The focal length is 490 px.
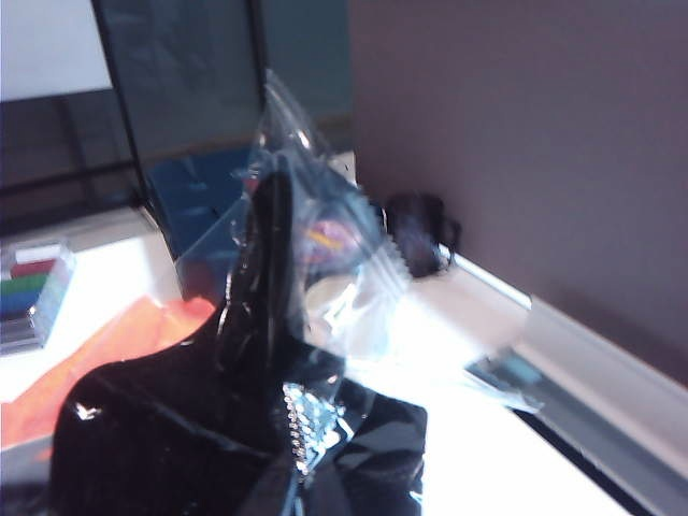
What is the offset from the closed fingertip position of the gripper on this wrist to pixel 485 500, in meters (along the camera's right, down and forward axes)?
(0.117, 0.157, 0.296)

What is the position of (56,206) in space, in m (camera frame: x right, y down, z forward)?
(-1.442, -0.243, 2.413)

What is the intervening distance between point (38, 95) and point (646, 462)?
2438 mm

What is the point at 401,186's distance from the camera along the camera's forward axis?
0.740m

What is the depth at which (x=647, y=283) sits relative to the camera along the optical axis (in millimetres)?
449

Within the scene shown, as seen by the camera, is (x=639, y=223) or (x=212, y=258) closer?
(x=639, y=223)

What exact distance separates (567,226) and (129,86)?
8.244 ft

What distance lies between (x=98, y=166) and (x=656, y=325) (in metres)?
2.548

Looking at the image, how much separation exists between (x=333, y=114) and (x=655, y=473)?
302.7 centimetres

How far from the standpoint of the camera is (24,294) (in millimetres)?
599

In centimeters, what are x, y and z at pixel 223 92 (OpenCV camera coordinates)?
(-71.3, -91.7, 275.1)

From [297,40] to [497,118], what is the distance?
2.639 meters

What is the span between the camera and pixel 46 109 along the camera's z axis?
87.89 inches

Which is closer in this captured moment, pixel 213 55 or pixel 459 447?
pixel 459 447

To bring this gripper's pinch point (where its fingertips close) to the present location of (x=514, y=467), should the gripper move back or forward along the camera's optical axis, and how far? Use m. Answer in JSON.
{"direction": "forward", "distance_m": 0.320}

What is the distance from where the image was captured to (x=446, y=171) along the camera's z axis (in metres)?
0.641

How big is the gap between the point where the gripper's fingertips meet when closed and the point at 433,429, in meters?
0.387

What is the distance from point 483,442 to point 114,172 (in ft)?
8.134

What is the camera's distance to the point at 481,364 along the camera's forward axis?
0.522 m

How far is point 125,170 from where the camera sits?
249.6cm

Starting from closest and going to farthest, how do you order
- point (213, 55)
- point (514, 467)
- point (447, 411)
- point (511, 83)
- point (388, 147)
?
point (514, 467)
point (447, 411)
point (511, 83)
point (388, 147)
point (213, 55)

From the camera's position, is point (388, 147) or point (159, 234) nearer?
point (388, 147)

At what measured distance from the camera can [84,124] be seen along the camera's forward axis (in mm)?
2330

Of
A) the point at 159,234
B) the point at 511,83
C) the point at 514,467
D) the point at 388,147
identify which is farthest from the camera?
the point at 159,234

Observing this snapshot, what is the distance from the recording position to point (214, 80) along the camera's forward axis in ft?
8.843

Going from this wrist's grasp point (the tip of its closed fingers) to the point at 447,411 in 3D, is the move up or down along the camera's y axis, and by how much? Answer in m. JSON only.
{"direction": "down", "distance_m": 0.111}

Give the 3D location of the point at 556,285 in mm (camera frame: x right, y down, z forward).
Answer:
(228, 32, 543)
